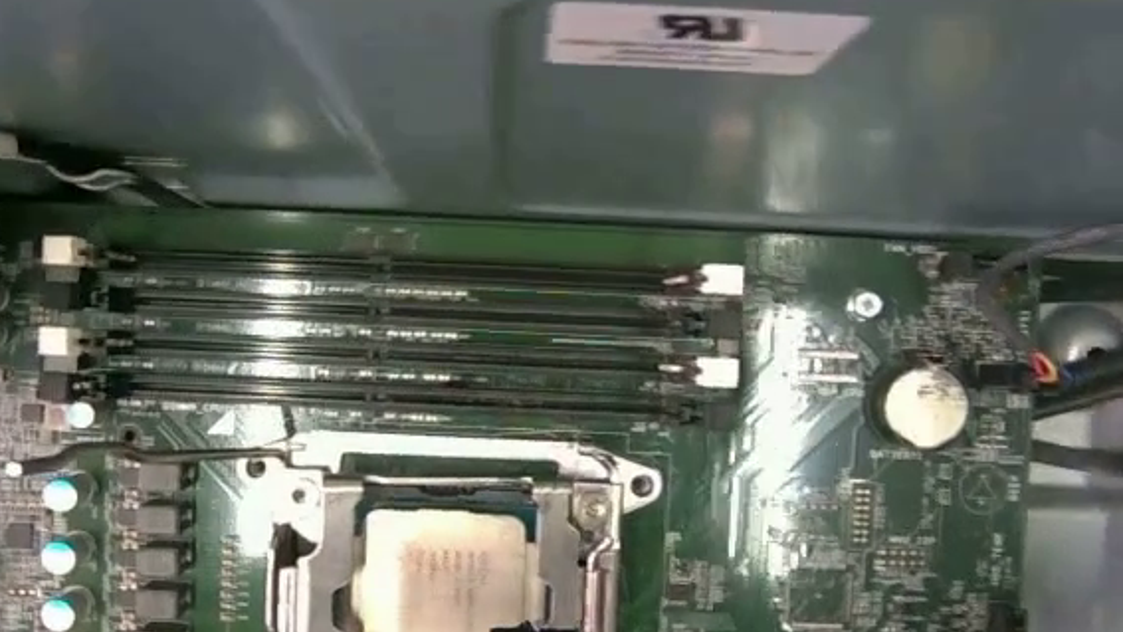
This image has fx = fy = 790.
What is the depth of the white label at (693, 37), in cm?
8.4
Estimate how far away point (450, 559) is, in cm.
18.6
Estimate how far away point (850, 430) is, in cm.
19.4
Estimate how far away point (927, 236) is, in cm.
19.0
